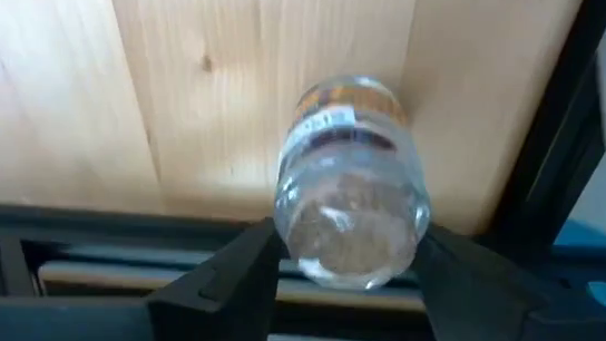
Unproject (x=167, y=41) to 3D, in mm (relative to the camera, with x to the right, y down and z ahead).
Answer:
(-44, -42, 118)

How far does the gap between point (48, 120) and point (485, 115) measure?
163 mm

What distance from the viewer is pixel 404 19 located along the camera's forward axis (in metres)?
0.11

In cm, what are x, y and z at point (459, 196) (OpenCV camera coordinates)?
(6.3, 1.1, 14.4)

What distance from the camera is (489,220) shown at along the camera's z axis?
0.492ft

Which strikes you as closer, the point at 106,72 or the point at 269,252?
the point at 269,252

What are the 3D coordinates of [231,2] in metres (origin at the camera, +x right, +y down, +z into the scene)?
(-0.022, -0.051, 0.109)

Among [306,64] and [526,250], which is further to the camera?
[526,250]

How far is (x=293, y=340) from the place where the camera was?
174 mm

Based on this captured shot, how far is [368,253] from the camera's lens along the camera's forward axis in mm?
77

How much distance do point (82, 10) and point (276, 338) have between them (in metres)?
0.15

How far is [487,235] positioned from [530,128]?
0.05 meters

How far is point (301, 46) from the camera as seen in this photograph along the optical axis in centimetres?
11.5

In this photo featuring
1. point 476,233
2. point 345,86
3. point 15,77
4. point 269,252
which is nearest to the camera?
point 269,252

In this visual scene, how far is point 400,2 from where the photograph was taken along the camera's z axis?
105 mm

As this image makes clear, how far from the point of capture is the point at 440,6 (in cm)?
10.5

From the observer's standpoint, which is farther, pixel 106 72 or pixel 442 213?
pixel 442 213

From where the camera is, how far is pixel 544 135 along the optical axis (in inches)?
4.76

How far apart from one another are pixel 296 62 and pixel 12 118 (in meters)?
0.12

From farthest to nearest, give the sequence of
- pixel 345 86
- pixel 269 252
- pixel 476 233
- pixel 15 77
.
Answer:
pixel 476 233 → pixel 15 77 → pixel 345 86 → pixel 269 252

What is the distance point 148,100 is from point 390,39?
8.7cm

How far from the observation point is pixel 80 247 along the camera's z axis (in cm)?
16.2

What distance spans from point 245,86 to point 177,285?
7.8 cm
